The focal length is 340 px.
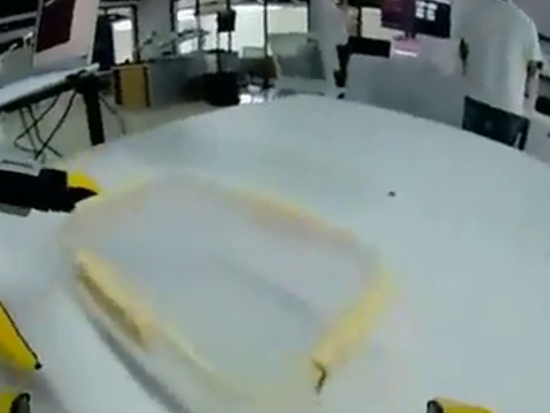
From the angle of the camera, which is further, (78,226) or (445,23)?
(445,23)

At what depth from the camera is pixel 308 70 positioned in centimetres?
212.9

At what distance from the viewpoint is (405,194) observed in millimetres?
406

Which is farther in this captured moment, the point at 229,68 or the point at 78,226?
the point at 229,68

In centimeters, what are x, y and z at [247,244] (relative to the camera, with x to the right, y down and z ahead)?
(-2.4, 3.3, 29.4)

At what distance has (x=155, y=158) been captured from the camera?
49.6cm

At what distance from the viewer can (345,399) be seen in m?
0.161

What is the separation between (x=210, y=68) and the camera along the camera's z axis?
4848 millimetres

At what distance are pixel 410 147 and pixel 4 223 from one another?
0.659 metres

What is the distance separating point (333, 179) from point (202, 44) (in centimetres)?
530.7

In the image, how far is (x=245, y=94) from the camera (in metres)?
4.614

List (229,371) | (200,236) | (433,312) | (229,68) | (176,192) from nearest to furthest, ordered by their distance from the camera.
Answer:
(229,371) < (433,312) < (200,236) < (176,192) < (229,68)

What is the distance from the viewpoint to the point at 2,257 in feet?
0.839

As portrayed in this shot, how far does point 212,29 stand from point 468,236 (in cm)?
557.2

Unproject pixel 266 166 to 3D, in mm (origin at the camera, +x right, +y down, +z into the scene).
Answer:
(-10, -54, 466)

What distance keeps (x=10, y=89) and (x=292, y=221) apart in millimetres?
616

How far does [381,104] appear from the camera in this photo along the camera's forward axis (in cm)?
122.3

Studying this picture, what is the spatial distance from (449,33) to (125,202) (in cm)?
327.5

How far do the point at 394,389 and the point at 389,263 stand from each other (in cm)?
12.5

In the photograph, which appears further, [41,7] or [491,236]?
[41,7]

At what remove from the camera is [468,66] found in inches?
83.51

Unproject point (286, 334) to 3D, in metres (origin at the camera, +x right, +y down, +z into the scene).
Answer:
(0.009, 0.079, 0.203)

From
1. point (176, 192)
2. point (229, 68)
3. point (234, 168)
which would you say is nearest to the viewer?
point (176, 192)
